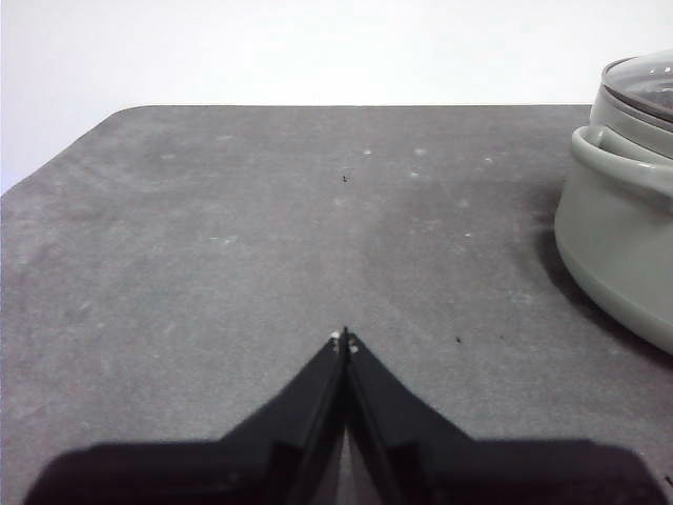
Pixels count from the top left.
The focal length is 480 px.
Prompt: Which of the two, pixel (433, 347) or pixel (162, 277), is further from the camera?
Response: pixel (162, 277)

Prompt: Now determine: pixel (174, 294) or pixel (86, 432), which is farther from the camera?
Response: pixel (174, 294)

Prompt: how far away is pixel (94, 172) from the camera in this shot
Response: 51.6 centimetres

